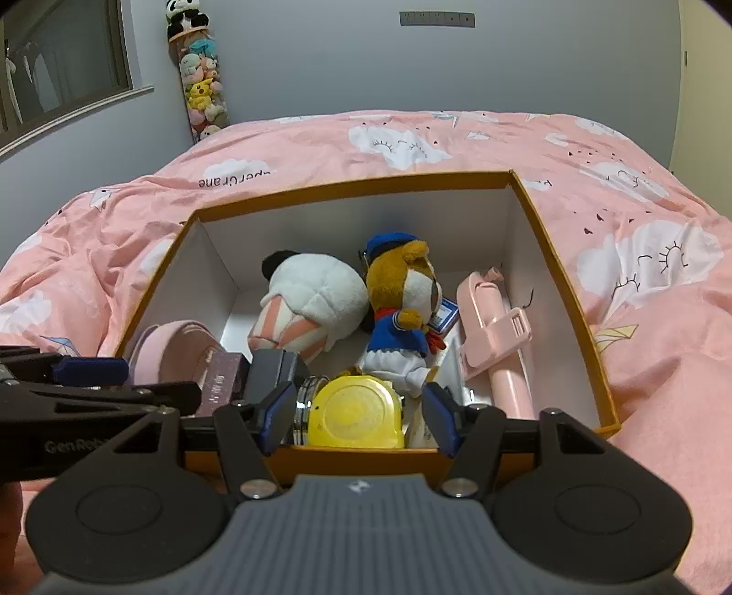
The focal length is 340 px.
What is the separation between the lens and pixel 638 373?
0.159 m

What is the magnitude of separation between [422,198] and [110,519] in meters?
0.283

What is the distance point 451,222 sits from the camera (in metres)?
0.289

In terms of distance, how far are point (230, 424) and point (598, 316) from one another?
312 millimetres

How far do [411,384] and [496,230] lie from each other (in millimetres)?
163

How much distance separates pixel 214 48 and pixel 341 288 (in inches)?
86.39

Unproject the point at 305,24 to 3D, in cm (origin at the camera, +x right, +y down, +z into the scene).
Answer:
(-30.8, -162.3, 147.6)

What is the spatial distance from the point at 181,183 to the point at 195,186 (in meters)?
0.041

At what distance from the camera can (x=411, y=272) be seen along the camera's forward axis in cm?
24.5

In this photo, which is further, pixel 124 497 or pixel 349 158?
pixel 349 158

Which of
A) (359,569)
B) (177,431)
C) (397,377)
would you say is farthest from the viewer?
(397,377)

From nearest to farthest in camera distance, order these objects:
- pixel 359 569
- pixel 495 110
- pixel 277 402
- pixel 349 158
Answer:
pixel 359 569
pixel 277 402
pixel 349 158
pixel 495 110

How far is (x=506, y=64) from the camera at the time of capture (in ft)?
4.739

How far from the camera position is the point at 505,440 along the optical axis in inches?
3.15

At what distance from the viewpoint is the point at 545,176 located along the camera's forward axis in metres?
0.594

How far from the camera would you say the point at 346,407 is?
7.20 inches

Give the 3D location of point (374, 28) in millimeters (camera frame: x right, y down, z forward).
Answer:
(85, -1553, 1458)

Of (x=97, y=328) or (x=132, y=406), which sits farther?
(x=97, y=328)

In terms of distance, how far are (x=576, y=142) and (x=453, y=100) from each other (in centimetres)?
110.7

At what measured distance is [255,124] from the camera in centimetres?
113.8

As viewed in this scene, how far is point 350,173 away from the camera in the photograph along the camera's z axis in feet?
1.922

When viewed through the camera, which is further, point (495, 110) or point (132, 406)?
point (495, 110)

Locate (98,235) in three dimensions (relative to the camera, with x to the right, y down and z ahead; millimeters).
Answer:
(-383, -101, 388)
